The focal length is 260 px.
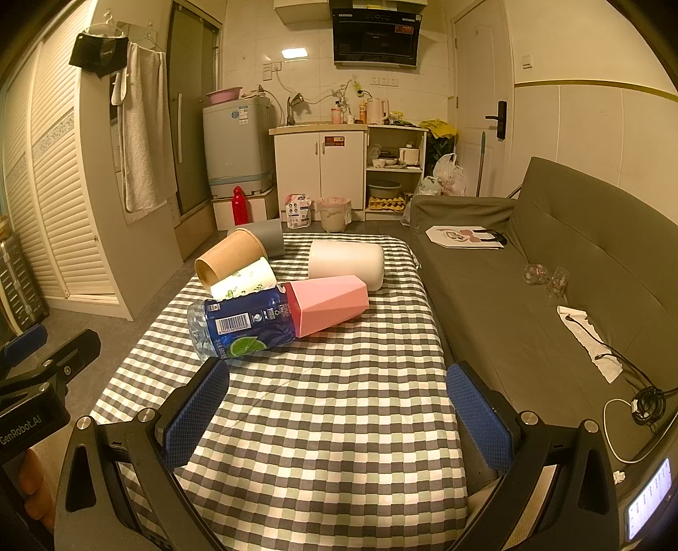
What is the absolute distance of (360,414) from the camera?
21.2 centimetres

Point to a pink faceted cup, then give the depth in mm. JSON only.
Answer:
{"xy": [331, 303], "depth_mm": 280}

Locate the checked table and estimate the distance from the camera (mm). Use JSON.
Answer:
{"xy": [331, 424], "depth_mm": 205}

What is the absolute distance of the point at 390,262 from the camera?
455 millimetres

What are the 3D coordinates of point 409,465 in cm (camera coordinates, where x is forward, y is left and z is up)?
(16.7, -5.5, -14.4)

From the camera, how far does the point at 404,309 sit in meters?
0.34

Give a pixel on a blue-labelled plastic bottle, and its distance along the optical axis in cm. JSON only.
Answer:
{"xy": [240, 329], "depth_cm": 23.9}

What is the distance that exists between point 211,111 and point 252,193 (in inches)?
30.74

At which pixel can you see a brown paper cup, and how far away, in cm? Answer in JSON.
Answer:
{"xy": [231, 259], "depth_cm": 34.2}

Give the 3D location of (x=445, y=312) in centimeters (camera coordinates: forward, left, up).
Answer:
(75.4, -32.6, -8.5)

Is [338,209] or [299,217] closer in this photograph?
[338,209]

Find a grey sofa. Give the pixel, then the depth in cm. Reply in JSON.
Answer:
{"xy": [487, 304], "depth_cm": 66.4}

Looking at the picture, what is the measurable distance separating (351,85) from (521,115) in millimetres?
1480

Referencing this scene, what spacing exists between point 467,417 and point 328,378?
0.18m

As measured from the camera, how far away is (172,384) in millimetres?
227

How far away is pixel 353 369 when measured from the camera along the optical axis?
25.8cm

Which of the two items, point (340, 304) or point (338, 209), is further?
point (338, 209)

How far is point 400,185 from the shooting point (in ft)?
6.75

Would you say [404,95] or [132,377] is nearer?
[132,377]

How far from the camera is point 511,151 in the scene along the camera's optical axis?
111.2cm

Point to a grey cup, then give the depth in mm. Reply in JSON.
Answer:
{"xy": [267, 235], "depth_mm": 440}

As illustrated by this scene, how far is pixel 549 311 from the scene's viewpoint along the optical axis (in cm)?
61.2

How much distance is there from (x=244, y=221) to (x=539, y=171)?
1939 mm
